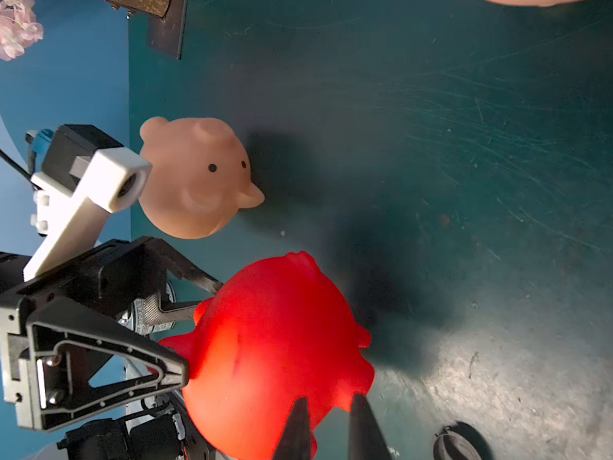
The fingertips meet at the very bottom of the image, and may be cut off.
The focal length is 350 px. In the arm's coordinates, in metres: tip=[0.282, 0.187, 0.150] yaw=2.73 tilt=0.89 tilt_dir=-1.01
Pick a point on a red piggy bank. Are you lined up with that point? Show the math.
Red piggy bank: pixel (271, 347)
Where the gripper would land if lowered straight down: (504, 325)
Error right in the image ≈ -0.084 m
Error up in the image ≈ -0.010 m
Image right, in the arm's axes = (cos(yaw), sin(yaw)) = (cos(2.73), sin(2.73)) = (-0.916, 0.400)
Image up, in the arm's axes = (-sin(yaw), cos(yaw)) = (-0.400, -0.916)
Move = error right * image right + error up * image up = -0.084 * (-0.916, 0.400) + (-0.010) * (-0.400, -0.916) = (0.081, -0.024) m
New position = tip + move = (0.282, 0.187) + (0.081, -0.024) = (0.363, 0.163) m
Distance to move = sqrt(0.081^2 + (-0.024)^2) = 0.084 m
Lined up (within 0.02 m)? 0.084 >= 0.02, so no
